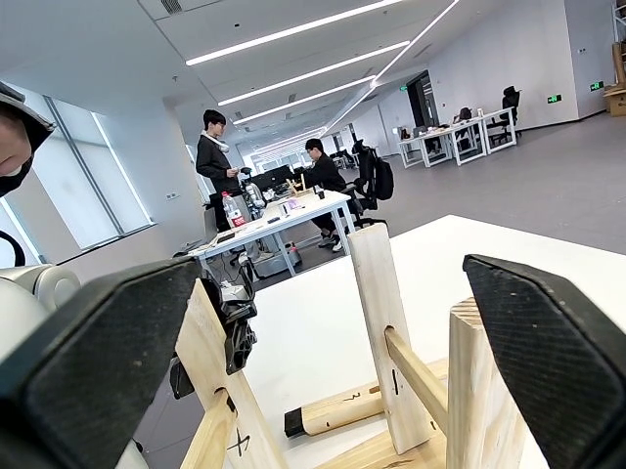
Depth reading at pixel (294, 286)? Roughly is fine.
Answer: Around 0.86 metres.
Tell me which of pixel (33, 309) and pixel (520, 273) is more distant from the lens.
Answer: Pixel (33, 309).
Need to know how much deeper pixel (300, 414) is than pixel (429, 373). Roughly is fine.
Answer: Around 0.17 metres.
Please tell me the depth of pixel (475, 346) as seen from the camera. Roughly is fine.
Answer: Around 0.11 metres.
